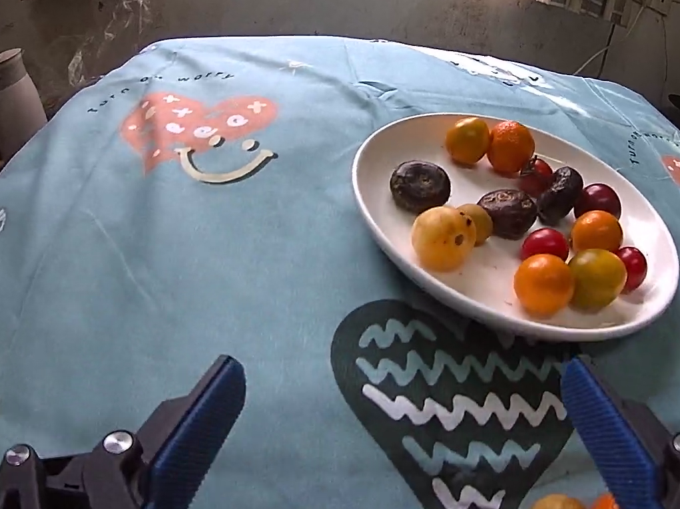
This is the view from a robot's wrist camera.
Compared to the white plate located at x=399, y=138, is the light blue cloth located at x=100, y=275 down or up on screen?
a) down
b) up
a
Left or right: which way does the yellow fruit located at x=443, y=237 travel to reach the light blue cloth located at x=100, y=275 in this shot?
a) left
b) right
a
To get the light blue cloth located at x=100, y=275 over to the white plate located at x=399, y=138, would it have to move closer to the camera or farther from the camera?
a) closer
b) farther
b
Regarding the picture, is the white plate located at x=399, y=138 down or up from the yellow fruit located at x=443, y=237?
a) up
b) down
a
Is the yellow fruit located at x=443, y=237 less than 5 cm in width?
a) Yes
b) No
a
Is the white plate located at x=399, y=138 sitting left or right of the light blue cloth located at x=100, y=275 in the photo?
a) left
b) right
b
